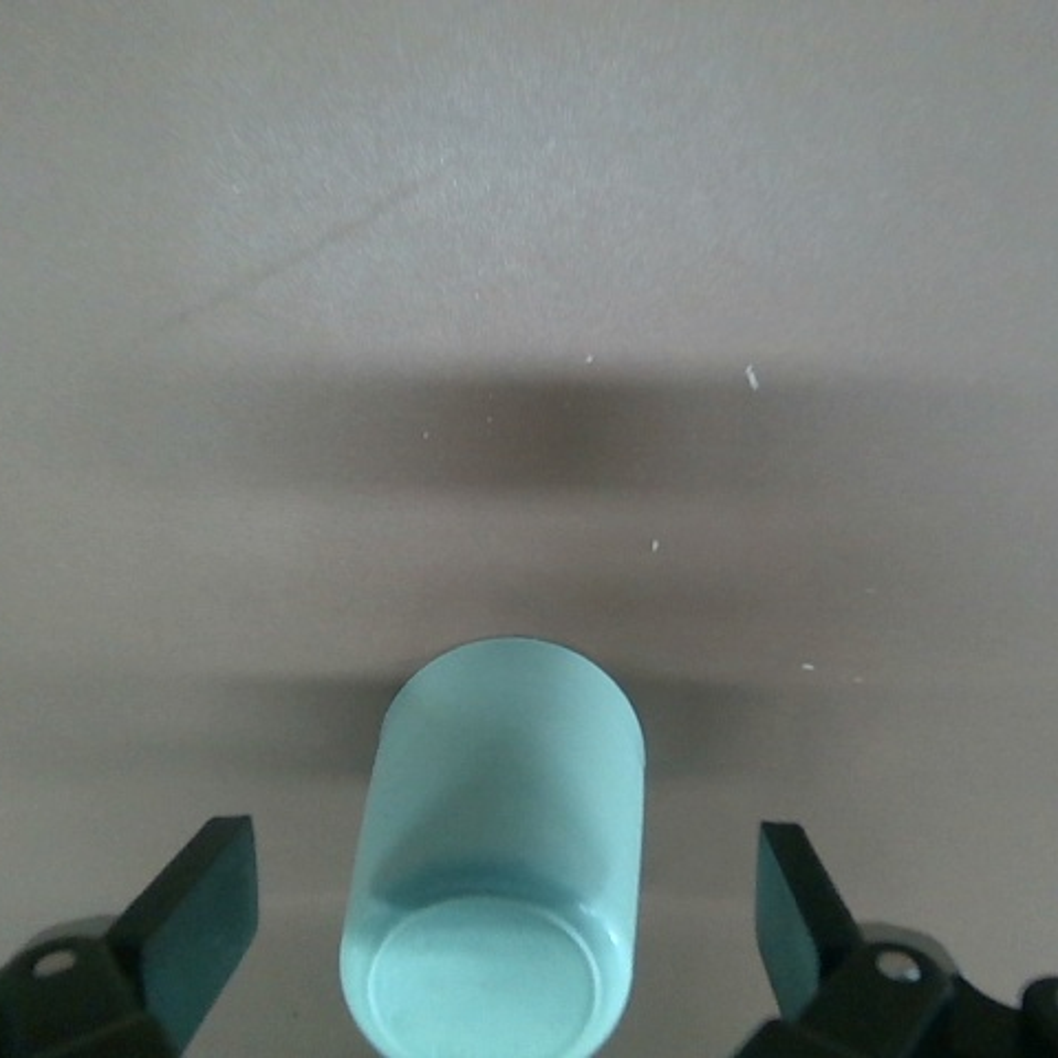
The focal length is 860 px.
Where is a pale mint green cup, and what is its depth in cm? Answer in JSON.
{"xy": [494, 880], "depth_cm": 15.1}
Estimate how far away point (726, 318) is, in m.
0.21
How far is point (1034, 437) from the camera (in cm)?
21.4
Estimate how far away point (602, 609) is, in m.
0.23
